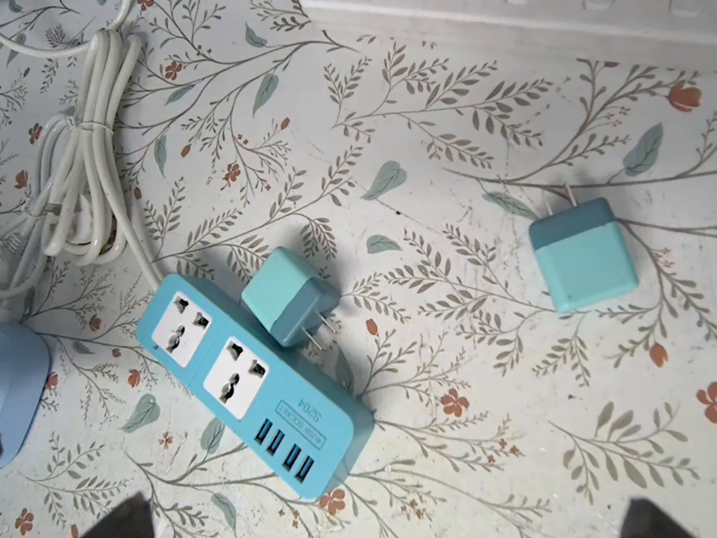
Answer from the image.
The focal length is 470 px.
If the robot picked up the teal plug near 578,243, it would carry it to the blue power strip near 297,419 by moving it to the left in the frame.
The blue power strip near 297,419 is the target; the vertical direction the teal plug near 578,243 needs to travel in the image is down.
